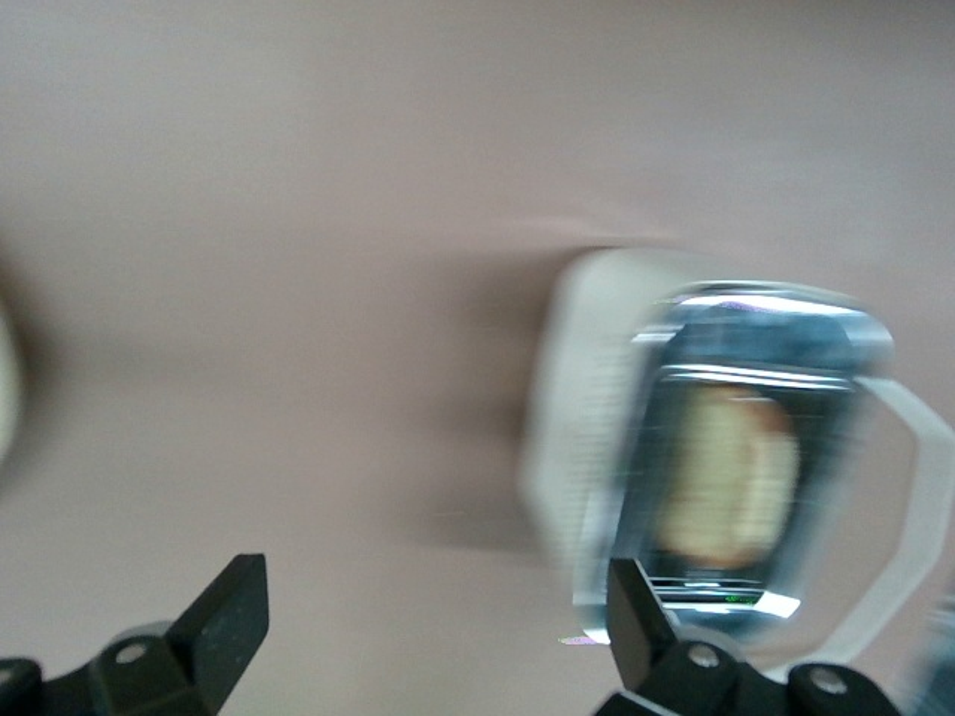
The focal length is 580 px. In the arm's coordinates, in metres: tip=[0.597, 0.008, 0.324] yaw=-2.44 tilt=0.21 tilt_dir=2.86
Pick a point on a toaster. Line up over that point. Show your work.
Toaster: at (597, 404)
Going straight down, the gripper lands at: (417, 321)
Error right in the picture ≈ 0.115 m
Error up in the picture ≈ -0.033 m
Picture right, in the arm's axes = (cos(yaw), sin(yaw)) = (cos(-2.44), sin(-2.44)) = (-0.764, -0.645)
Picture up, in the arm's axes = (-sin(yaw), cos(yaw)) = (0.645, -0.764)
Move = error right · picture right + error up · picture up = 0.115 · (-0.764, -0.645) + (-0.033) · (0.645, -0.764) = (-0.109, -0.049) m
Target = tip + move = (0.597, 0.008) + (-0.109, -0.049) = (0.488, -0.041) m
Length of the move = √((-0.109)² + (-0.049)²) = 0.120 m
Lined up before the move (within 0.02 m)? 0.120 ≥ 0.02, so no
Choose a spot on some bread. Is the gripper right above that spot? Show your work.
Bread: at (727, 482)
Going straight down, the gripper lands at: (417, 321)
Error right in the picture ≈ 0.184 m
Error up in the picture ≈ -0.070 m
Picture right, in the arm's axes = (cos(yaw), sin(yaw)) = (cos(-2.44), sin(-2.44)) = (-0.764, -0.645)
Picture up, in the arm's axes = (-sin(yaw), cos(yaw)) = (0.645, -0.764)
Move = error right · picture right + error up · picture up = 0.184 · (-0.764, -0.645) + (-0.070) · (0.645, -0.764) = (-0.186, -0.065) m
Target = tip + move = (0.597, 0.008) + (-0.186, -0.065) = (0.411, -0.057) m
Length of the move = √((-0.186)² + (-0.065)²) = 0.197 m
Lined up (within 0.02 m)? 0.197 ≥ 0.02, so no
